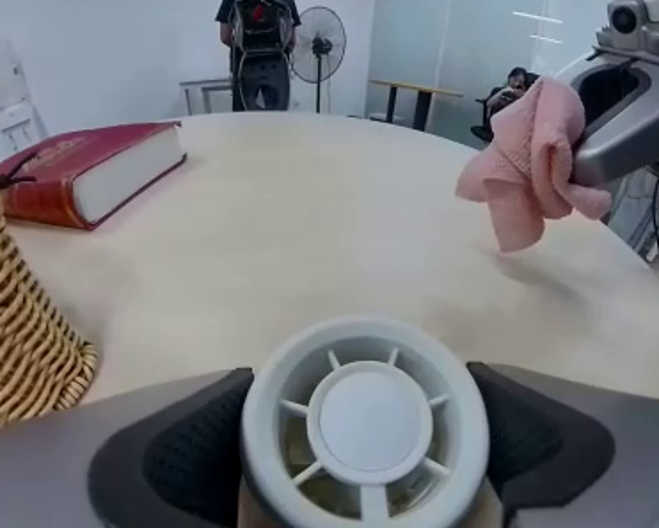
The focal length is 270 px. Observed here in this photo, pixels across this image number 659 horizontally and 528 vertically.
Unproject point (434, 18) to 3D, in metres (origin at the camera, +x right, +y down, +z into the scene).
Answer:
(1.195, -2.958, 2.300)

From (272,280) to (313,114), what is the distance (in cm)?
58.0

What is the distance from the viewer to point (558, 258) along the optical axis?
7.40 inches

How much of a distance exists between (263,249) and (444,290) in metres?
0.13

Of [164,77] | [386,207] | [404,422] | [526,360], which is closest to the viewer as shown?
[404,422]

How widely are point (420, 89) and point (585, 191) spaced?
2.52m

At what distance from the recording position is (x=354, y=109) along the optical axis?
360.2 cm

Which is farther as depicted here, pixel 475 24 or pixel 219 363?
pixel 475 24

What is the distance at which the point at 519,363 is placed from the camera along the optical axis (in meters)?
0.12

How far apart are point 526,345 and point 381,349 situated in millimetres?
104

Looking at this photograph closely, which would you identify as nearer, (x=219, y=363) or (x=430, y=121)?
(x=219, y=363)

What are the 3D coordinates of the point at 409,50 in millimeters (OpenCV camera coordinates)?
(976, -2754, 2726)

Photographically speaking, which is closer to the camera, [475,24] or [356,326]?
[356,326]

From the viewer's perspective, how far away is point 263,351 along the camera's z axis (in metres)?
0.13

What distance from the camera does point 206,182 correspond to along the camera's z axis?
0.886 ft

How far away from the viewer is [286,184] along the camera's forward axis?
27.2 cm

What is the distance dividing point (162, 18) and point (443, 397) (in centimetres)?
307.9

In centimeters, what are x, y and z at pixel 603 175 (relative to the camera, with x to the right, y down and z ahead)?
(13.6, -4.2, 8.9)

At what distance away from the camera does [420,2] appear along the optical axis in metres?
2.29

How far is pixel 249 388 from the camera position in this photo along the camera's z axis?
84 millimetres

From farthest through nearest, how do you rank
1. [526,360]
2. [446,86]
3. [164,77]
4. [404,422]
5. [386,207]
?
[446,86], [164,77], [386,207], [526,360], [404,422]

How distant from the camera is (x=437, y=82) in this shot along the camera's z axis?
8.926 feet

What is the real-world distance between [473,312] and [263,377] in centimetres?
12.7
